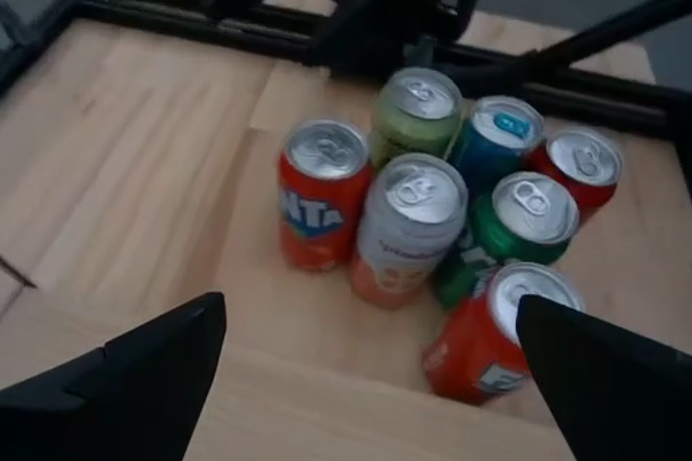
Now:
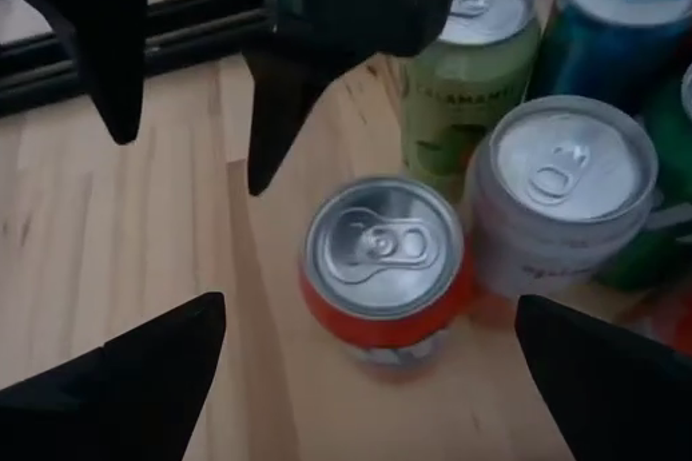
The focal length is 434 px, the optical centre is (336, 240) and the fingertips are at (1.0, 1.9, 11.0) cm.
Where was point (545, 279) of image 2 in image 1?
[388, 253]
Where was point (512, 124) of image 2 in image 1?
[406, 161]
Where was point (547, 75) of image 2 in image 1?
[452, 153]
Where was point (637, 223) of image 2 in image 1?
[445, 236]
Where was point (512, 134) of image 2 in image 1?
[403, 166]
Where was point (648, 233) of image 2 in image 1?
[463, 264]
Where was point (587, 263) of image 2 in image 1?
[410, 249]
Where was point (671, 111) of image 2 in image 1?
[491, 194]
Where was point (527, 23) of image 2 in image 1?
[448, 115]
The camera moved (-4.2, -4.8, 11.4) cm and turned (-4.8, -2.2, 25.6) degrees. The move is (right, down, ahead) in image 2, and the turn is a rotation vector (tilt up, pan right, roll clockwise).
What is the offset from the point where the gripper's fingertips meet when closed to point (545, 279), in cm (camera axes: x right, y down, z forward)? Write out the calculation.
Match in image 1: (388, 253)
Lens distortion: small
With the camera's turn undone = (388, 253) rotated by (4.8, 2.2, -25.6) degrees = (397, 190)
Parallax in x = 397 - 545 = -148 px
Pixels from centre = 397 - 336 = 61 px
Depth = (focal length * move right - pixels from centre * move ahead) / parallax = (434 * (-4.2) - 61 * 11.4) / (-148) = (-1822.8 - 695.4) / (-148) = -2518.2 / (-148) = 17.0 cm
Right of the camera = (x - centre x) * depth / focal length = (545 - 336) * 17.0 / 434 = 8.2 cm
Down from the camera = (y - centre y) * depth / focal length = (279 - 240) * 17.0 / 434 = 1.5 cm
Offset = (right, down, depth) - fingertips = (8.2, 1.5, 17.0) - (1.0, 1.9, 11.0) = (7.2, -0.4, 6.0) cm
Would the fingertips close on that exact spot? no
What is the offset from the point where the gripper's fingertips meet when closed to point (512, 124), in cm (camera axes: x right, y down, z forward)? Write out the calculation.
Match in image 1: (406, 161)
Lens distortion: small
With the camera's turn undone = (406, 161) rotated by (4.8, 2.2, -25.6) degrees = (374, 96)
Parallax in x = 374 - 512 = -138 px
Pixels from centre = 374 - 336 = 38 px
Depth = (focal length * move right - pixels from centre * move ahead) / parallax = (434 * (-4.2) - 38 * 11.4) / (-138) = (-1822.8 - 433.2) / (-138) = -2256 / (-138) = 16.3 cm
Right of the camera = (x - centre x) * depth / focal length = (512 - 336) * 16.3 / 434 = 6.6 cm
Down from the camera = (y - centre y) * depth / focal length = (124 - 240) * 16.3 / 434 = -4.4 cm
Offset = (right, down, depth) - fingertips = (6.6, -4.4, 16.3) - (1.0, 1.9, 11.0) = (5.6, -6.3, 5.3) cm
Would the fingertips close on that exact spot? no
